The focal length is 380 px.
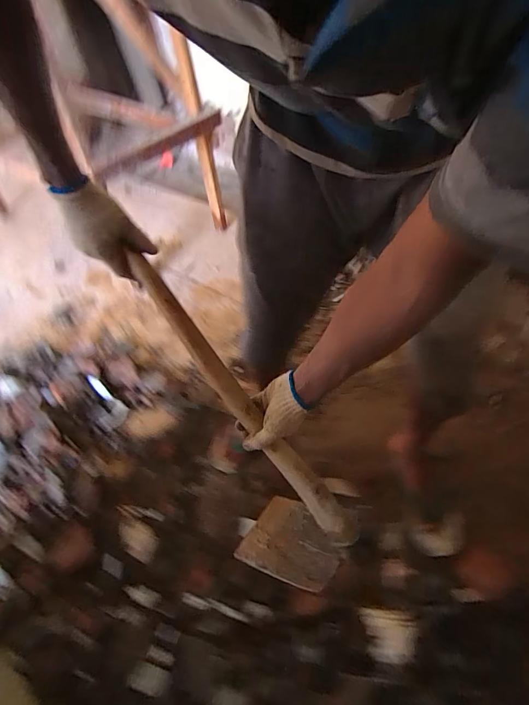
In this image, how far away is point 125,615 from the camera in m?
0.865

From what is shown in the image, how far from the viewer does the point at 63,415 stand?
1188 millimetres

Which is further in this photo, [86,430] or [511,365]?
[511,365]

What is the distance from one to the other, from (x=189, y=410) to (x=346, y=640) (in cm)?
73.9

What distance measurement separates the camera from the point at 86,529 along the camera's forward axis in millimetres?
1003

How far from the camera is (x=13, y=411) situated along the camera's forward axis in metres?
1.157

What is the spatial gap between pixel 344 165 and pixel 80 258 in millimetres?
1734

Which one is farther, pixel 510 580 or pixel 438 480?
pixel 438 480

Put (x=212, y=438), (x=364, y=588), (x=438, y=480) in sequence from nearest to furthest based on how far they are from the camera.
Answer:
(x=364, y=588)
(x=438, y=480)
(x=212, y=438)

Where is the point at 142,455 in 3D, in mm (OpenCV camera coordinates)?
(-372, 314, 1156)

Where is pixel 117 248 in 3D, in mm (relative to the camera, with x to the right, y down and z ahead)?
(-226, -159, 584)

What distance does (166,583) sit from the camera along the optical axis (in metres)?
0.944

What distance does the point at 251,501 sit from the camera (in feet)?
3.406

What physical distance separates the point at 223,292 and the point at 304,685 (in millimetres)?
1300

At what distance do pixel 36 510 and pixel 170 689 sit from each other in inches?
21.70

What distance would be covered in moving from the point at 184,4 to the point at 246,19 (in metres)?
0.047

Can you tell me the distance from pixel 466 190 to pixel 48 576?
1124 millimetres

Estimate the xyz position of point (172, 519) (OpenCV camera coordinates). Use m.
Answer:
(-0.254, 0.461, 1.047)

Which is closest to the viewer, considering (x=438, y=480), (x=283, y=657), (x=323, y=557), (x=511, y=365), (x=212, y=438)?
(x=323, y=557)

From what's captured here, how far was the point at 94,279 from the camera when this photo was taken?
180.2cm

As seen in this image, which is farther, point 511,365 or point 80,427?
point 511,365

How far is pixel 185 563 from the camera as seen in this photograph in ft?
3.237

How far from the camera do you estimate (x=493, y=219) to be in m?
0.232
